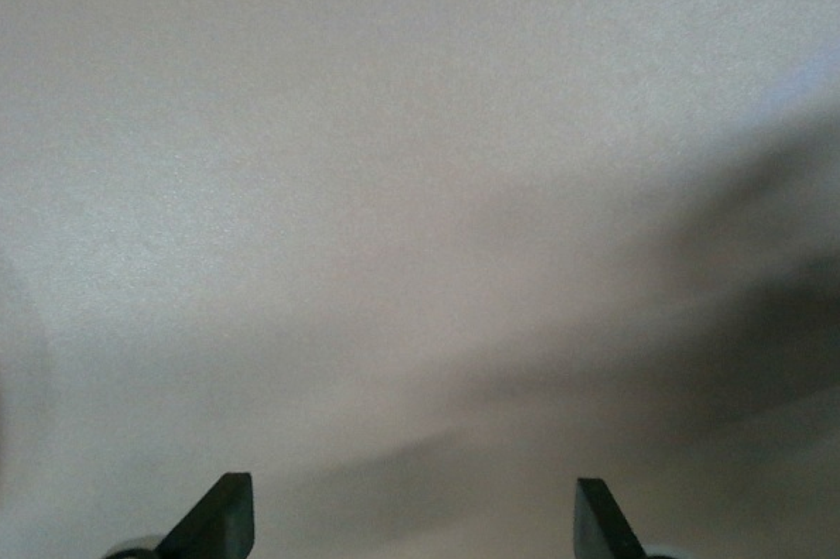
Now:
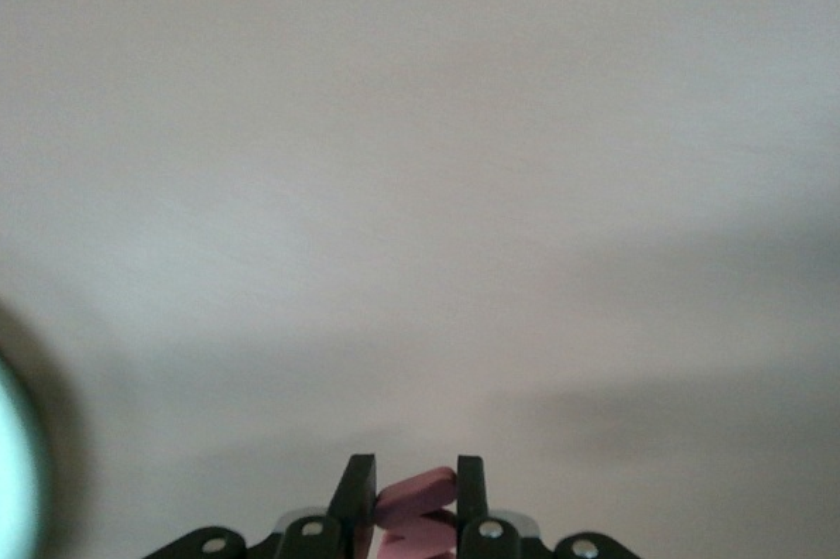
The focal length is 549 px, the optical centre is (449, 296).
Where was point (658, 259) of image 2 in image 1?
[618, 83]
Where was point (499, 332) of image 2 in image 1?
[455, 184]
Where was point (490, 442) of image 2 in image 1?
[460, 307]
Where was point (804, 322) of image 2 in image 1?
[770, 137]
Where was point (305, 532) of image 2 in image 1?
on the gripper
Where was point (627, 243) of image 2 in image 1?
[583, 69]
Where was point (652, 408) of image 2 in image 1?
[626, 247]
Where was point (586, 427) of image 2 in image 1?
[559, 276]
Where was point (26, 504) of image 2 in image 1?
out of view
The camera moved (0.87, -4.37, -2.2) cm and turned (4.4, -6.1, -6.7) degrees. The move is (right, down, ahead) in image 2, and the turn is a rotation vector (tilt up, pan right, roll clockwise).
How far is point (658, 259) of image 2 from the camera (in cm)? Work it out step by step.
In image 1: (618, 83)
Lens distortion: small
Without the rotation = (618, 83) rotated by (-4.4, 6.1, 6.7) degrees = (701, 147)
Disparity in y = 147 - 259 = -112 px
Pixels from centre = 147 - 296 = -149 px
Depth = (focal length * move down - pixels from centre * move ahead) / disparity = (549 * (-4.37) - (-149) * (-2.2)) / (-112) = (-2399.13 - 327.8) / (-112) = -2726.93 / (-112) = 24.3 cm
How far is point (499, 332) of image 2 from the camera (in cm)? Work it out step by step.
In image 1: (455, 184)
Lens distortion: small
Without the rotation = (455, 184) rotated by (-4.4, 6.1, 6.7) degrees = (524, 231)
Disparity in y = 231 - 332 = -101 px
Pixels from centre = 231 - 296 = -65 px
Depth = (focal length * move down - pixels from centre * move ahead) / disparity = (549 * (-4.37) - (-65) * (-2.2)) / (-101) = (-2399.13 - 143) / (-101) = -2542.13 / (-101) = 25.2 cm
